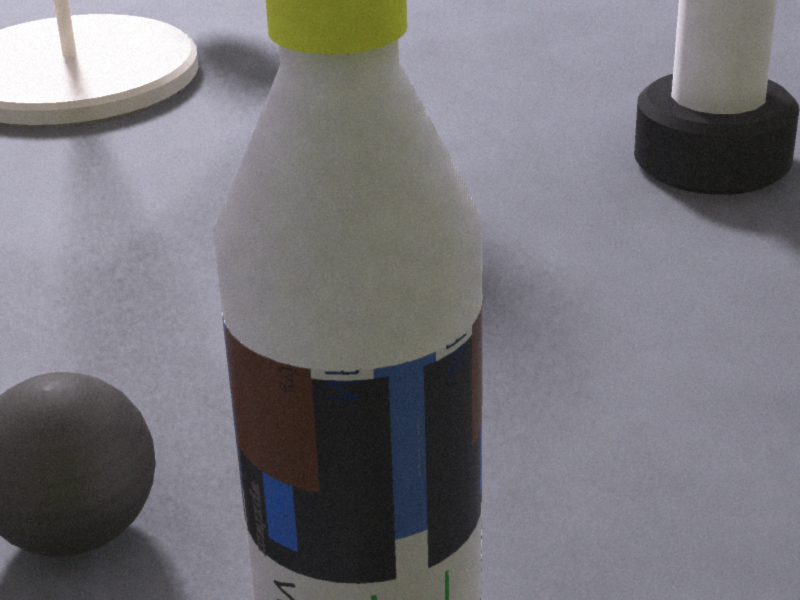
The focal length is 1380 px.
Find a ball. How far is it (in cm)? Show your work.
Position in the image: (71, 463)
Edge pixels: (77, 373), (77, 554)
Size in pixels = 554 - 373 = 181 px
Real size ≈ 5.5 cm
Distance from the camera = focal length · real size / size in pixels = 1380 · 5.5 / 181 = 41.9 cm
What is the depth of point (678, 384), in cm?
50.6
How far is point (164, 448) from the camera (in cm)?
48.1
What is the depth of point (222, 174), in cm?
66.8
